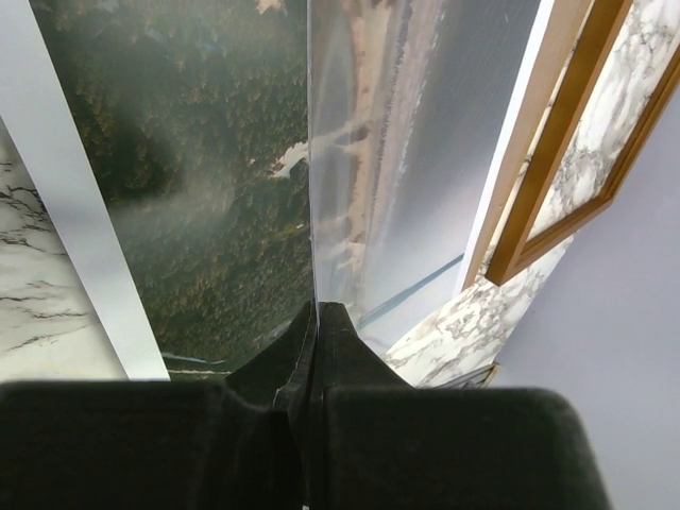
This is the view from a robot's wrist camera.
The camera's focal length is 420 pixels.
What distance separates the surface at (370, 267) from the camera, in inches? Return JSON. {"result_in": 11.6}
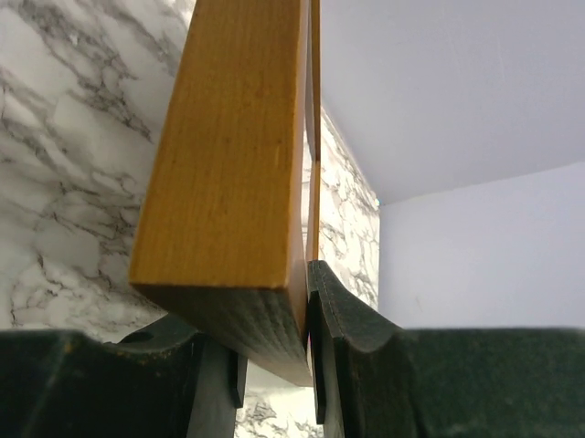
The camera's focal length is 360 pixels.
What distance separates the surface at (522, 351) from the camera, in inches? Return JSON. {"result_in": 1.3}
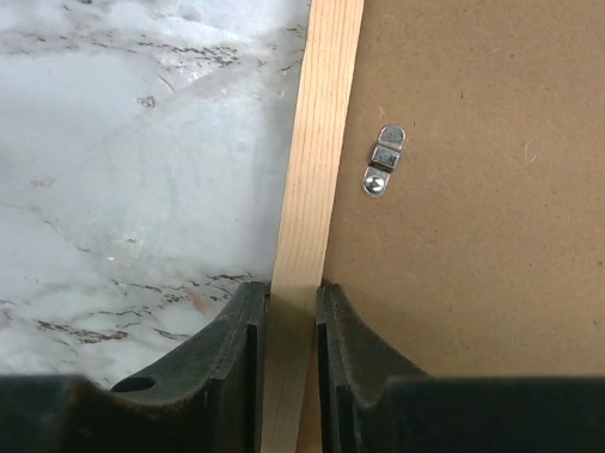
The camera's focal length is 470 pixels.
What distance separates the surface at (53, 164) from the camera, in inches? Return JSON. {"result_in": 6.1}
